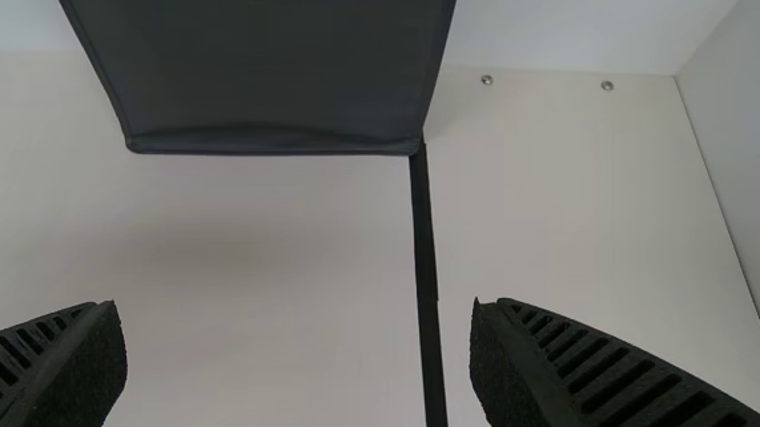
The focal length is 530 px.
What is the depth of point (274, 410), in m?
0.42
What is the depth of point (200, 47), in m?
0.41
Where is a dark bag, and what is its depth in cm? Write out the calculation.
Position in the image: (217, 56)
Edges: (89, 58), (441, 58)
Size in pixels = 441 - 89 = 352 px
True size ≈ 29.0 cm
Distance from the camera = focal length · true size / size in pixels = 530 · 29.0 / 352 = 43.7 cm
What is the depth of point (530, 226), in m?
0.51
